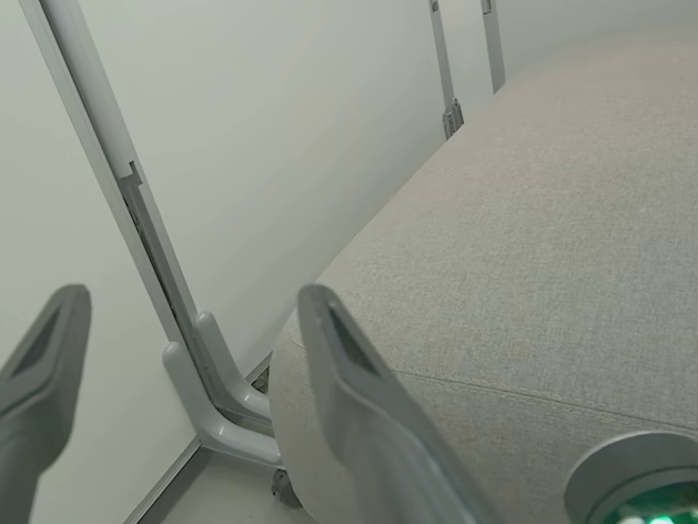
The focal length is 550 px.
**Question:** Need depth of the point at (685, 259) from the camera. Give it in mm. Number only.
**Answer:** 470

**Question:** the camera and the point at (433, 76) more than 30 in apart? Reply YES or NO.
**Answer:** YES.

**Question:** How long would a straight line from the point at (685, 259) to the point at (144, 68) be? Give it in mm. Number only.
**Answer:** 622

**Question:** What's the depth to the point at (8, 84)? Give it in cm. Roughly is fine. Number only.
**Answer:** 53

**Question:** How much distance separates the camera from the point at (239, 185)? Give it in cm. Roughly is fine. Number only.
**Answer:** 88

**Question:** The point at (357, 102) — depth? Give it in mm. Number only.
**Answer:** 1198

